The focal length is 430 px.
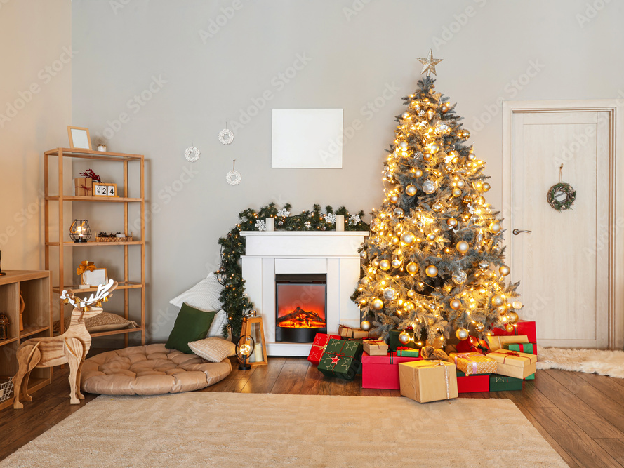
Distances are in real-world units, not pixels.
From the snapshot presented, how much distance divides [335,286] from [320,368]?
31.9 inches

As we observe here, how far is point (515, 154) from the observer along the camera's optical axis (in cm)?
441

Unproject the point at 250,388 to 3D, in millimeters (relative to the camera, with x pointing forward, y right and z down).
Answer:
(3243, -468, 1170)

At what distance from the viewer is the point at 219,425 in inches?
101

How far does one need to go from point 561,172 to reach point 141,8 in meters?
4.69

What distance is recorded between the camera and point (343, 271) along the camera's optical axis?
4.04 meters

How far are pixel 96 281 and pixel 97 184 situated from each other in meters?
0.94

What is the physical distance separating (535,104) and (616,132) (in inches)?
32.3

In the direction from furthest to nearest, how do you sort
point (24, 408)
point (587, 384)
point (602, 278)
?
point (602, 278)
point (587, 384)
point (24, 408)

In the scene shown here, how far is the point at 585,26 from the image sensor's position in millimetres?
4253

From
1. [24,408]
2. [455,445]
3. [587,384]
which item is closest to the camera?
[455,445]

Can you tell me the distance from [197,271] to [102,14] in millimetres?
2904

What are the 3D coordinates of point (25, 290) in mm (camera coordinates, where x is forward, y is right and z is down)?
(3299, -2210, 439)

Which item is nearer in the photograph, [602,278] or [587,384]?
[587,384]

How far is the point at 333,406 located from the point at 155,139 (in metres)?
3.27

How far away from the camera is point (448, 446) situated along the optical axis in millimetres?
2330

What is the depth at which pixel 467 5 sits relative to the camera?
14.2ft

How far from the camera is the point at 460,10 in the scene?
4.33m

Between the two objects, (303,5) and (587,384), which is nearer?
(587,384)

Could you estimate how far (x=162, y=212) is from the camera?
4559mm

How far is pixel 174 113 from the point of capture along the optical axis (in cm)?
453

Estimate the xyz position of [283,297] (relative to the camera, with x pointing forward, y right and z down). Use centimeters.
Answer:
(412, -27, 61)

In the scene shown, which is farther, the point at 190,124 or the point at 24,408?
the point at 190,124
